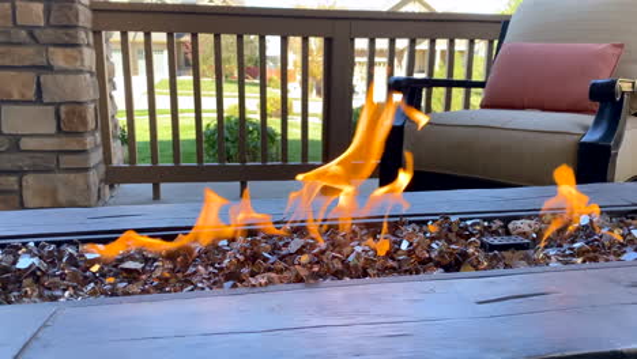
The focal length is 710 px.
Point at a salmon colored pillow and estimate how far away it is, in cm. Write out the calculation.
Location: (549, 75)
Endpoints: (485, 89), (618, 60)
Apparent size = √((618 - 485)² + (89 - 60)²) = 136 px
True size ≈ 51.9 cm
Depth = focal length · true size / apparent size = 710 · 51.9 / 136 = 270.9 cm
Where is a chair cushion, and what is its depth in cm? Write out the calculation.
Location: (498, 144)
Endpoints: (404, 146), (579, 140)
Apparent size = √((579 - 404)² + (146 - 140)²) = 175 px
True size ≈ 59.5 cm
Depth = focal length · true size / apparent size = 710 · 59.5 / 175 = 241.4 cm
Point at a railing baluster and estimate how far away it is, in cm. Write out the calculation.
Location: (151, 108)
Endpoints: (147, 33), (157, 199)
Apparent size = √((157 - 147)² + (199 - 33)²) = 166 px
True size ≈ 71.8 cm
Depth = focal length · true size / apparent size = 710 · 71.8 / 166 = 307.1 cm
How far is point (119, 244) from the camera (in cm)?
166.3
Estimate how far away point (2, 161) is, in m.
2.725
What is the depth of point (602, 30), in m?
2.770
